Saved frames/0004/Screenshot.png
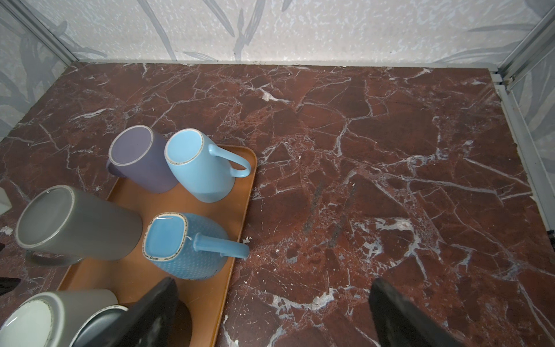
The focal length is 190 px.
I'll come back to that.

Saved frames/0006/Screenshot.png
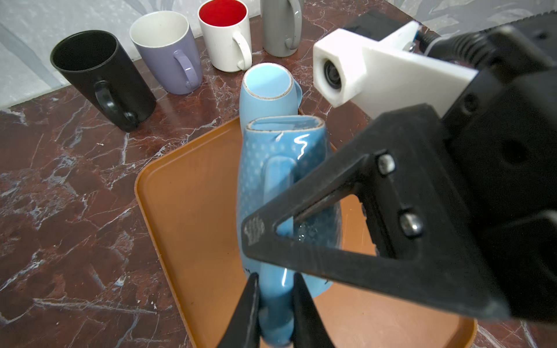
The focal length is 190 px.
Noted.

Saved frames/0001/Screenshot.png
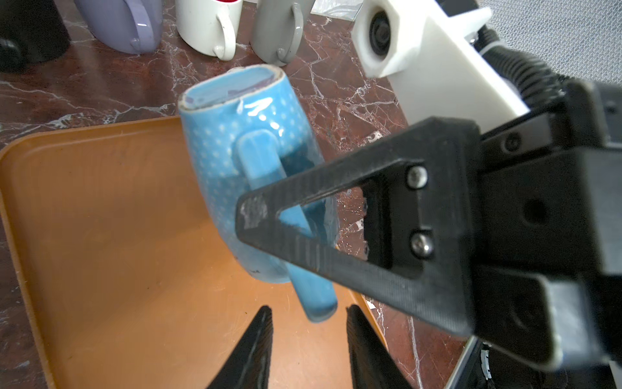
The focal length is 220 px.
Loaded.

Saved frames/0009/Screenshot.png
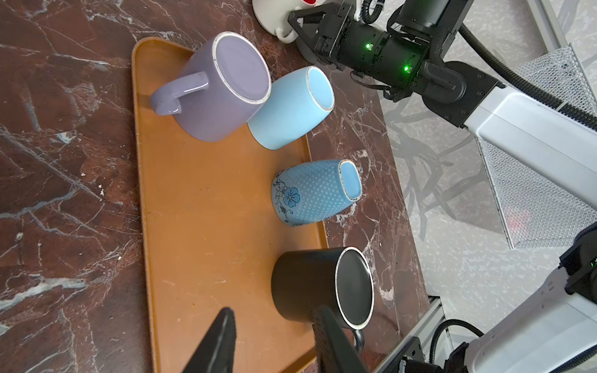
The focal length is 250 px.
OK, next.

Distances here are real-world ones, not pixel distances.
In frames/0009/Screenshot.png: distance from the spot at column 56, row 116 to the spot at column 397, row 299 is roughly 63.6 cm
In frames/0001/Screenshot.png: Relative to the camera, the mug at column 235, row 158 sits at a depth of 9.3 cm.
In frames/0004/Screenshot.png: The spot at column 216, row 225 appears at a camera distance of 28.7 cm.
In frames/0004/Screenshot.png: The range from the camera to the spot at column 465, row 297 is 24.3 cm.
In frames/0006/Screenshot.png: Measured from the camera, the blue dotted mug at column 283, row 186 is 8.6 cm away.
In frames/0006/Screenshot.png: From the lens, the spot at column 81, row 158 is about 29.7 cm away.
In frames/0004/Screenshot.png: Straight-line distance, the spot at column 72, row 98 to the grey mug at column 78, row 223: 49.7 cm.
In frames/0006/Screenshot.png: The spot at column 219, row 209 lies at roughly 26.5 cm from the camera.
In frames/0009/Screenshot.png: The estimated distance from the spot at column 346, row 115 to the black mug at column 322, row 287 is 41.8 cm.
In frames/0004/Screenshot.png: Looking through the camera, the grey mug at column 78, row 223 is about 24.4 cm away.
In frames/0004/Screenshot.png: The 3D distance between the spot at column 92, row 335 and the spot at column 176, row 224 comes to 12.2 cm.
